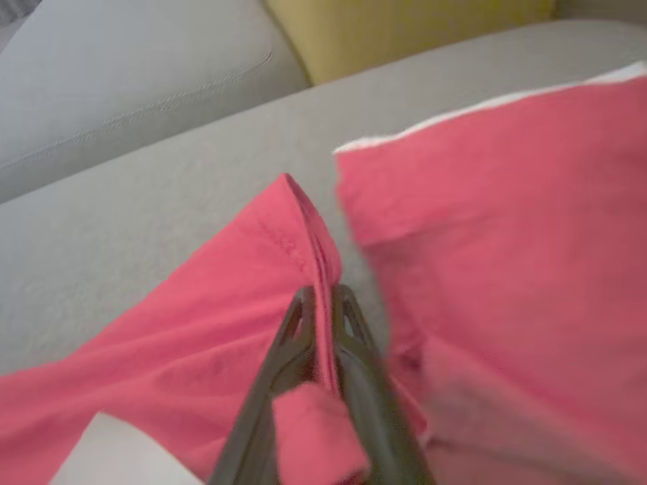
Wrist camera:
Prompt: The spot at 405,203 and the spot at 417,87: how much farther off is the second one in millimeters?
Response: Around 99 mm, I think.

Prompt: Depth of the spot at 134,345 from the viewer in millimeters?
Response: About 126 mm.

Prompt: Looking at this photo, what's the depth of the spot at 197,92 in millimeters?
Response: Roughly 419 mm.

Prompt: Let me know how far beyond the spot at 583,153 the spot at 201,166 sits along the viewing direction. In millimeters, please.
Response: The spot at 201,166 is farther by 86 mm.

Prompt: Along the viewing direction, how far away is the spot at 212,43 in millimeters?
Response: 448 mm, roughly.

Prompt: I'd like to know the distance between the spot at 583,153 and the spot at 197,92. In millimeters, please.
Response: I get 410 mm.

